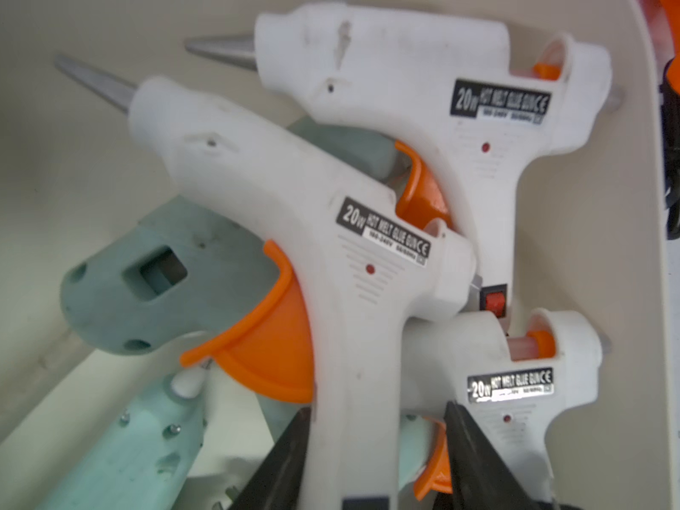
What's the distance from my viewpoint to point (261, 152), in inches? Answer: 2.9 in
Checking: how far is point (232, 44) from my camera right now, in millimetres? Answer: 89 mm
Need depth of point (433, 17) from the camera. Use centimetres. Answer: 7.4 cm
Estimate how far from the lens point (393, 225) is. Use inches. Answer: 2.9 in
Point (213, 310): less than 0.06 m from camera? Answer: no
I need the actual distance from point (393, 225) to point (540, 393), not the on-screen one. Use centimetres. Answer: 6.4 cm
